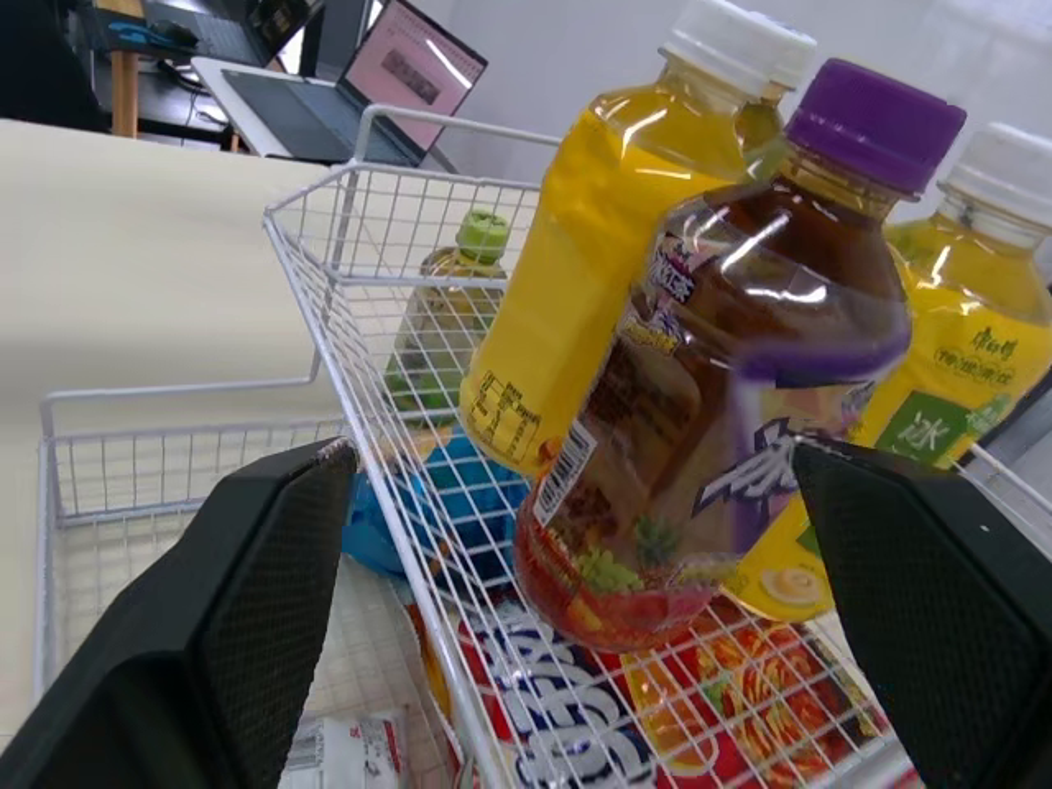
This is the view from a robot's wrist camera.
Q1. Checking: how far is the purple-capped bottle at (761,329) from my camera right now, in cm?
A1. 12.5 cm

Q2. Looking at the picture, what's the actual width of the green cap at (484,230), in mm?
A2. 27 mm

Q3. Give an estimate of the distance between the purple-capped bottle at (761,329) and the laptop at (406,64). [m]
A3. 1.214 m

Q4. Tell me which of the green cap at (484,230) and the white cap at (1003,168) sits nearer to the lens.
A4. the white cap

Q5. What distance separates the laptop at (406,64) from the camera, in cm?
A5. 115.3 cm

